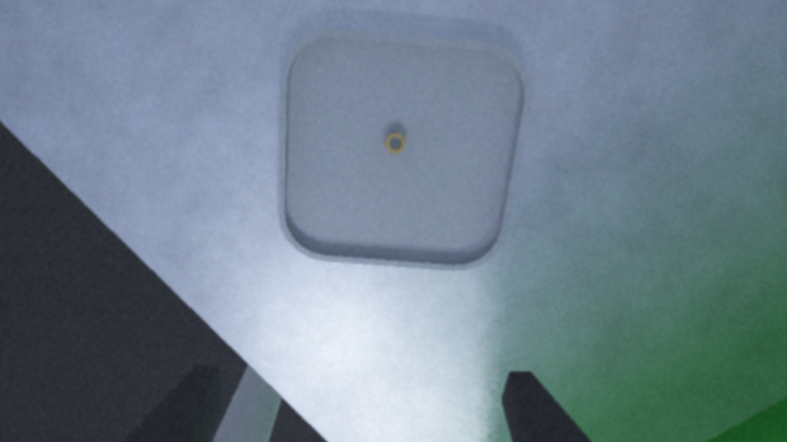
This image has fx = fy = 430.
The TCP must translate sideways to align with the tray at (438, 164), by 5.9 cm right.
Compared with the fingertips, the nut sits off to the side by 2.5 cm right.
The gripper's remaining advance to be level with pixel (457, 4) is 29.3 cm.
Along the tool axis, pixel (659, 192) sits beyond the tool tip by 25.5 cm.
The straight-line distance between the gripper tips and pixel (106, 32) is 36.1 cm.
